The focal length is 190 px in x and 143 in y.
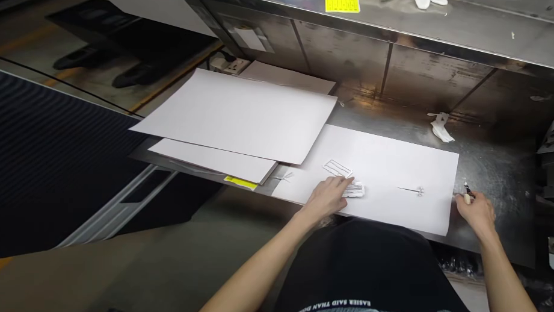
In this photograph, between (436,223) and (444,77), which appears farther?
(436,223)

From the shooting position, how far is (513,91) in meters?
0.266

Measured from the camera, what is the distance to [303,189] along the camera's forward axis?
0.579m

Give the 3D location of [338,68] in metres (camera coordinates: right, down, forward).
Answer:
(0.165, -0.361, 0.563)

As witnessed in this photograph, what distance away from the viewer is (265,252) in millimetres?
402

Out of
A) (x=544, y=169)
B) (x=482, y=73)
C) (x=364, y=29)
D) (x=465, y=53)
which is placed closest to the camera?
(x=465, y=53)

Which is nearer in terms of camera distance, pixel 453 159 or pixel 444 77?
pixel 444 77

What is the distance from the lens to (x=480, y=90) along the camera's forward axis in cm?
32.5

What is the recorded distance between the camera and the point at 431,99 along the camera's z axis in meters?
0.463

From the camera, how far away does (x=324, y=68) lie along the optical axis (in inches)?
24.17

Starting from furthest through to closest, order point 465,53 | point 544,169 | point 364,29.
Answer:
point 544,169
point 364,29
point 465,53

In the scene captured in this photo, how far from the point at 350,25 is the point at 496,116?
0.593 metres

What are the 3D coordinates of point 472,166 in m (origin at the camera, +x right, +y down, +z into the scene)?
(0.560, 0.059, 0.413)

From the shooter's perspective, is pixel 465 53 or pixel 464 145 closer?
pixel 465 53

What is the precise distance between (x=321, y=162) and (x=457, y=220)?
444 millimetres

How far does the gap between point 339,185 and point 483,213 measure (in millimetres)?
339

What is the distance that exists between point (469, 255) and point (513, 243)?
0.536ft

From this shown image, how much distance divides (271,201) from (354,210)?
89.7 centimetres

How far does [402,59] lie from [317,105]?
305 millimetres

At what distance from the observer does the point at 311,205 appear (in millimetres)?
450

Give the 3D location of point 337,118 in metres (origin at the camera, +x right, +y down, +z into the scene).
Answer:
(0.177, -0.161, 0.619)

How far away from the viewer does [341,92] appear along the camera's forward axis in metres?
0.651

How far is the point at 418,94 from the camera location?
476 mm
